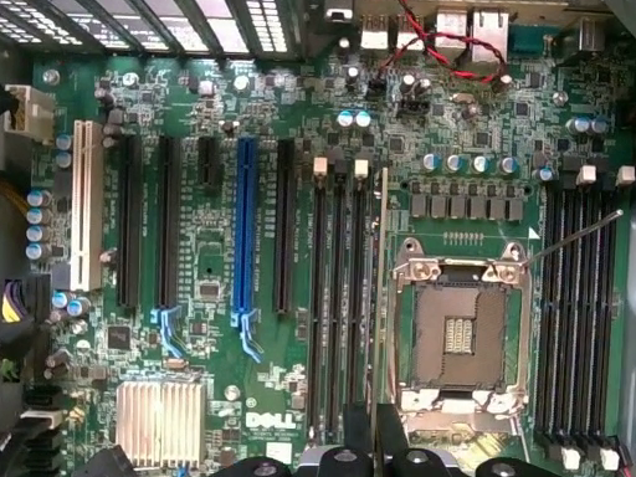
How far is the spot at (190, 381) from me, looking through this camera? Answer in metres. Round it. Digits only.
0.26
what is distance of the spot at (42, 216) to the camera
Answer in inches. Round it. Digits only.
10
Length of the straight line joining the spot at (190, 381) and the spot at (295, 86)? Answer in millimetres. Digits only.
167
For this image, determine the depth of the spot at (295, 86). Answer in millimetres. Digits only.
260
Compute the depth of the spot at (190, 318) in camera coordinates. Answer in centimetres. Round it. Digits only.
26
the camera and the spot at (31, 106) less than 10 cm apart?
no
